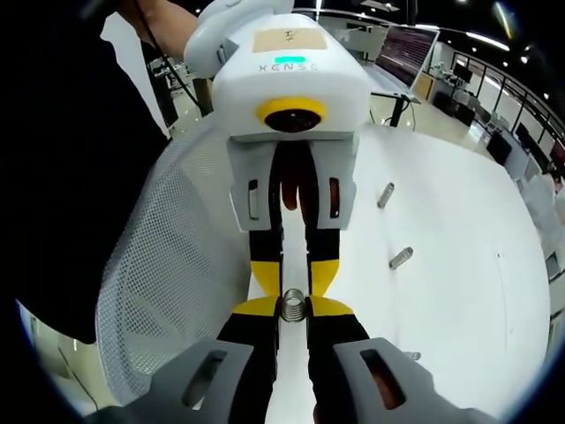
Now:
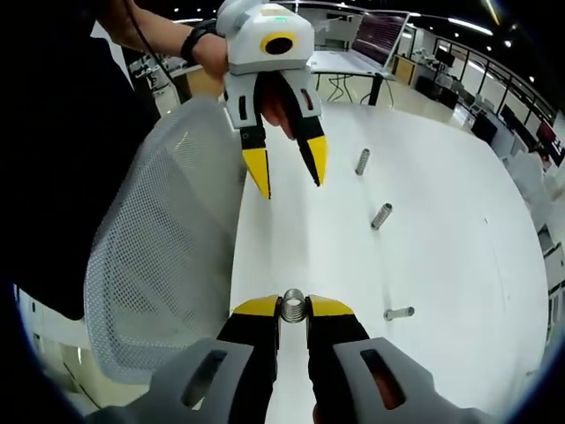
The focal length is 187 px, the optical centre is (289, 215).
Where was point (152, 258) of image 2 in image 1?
[164, 284]
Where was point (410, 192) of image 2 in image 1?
[430, 227]
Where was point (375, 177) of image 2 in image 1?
[396, 212]
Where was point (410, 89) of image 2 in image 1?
[428, 104]
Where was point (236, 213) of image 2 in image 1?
hidden
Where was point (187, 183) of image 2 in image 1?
[203, 207]
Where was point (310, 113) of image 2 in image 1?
moved
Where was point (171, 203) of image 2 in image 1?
[186, 228]
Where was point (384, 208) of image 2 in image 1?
[404, 252]
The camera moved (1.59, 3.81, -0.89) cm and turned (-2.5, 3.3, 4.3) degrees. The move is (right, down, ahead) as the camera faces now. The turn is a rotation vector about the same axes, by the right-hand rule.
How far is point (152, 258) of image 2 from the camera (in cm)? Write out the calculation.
Match in image 1: (164, 284)
Lens distortion: too large to triangulate
Depth by eye ≈ 19.9 cm
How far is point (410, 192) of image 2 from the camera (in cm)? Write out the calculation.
Match in image 1: (430, 227)
Lens distortion: too large to triangulate
Depth by eye ≈ 31.8 cm
